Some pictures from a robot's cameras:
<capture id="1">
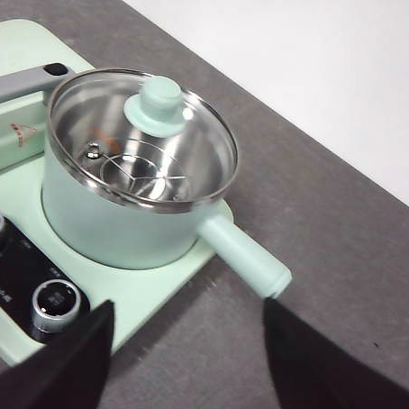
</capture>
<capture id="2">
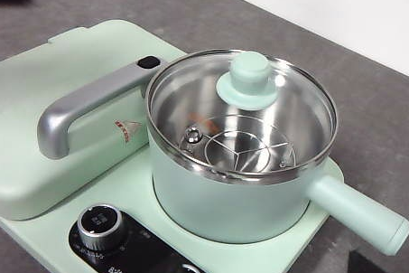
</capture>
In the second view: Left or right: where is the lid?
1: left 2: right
2
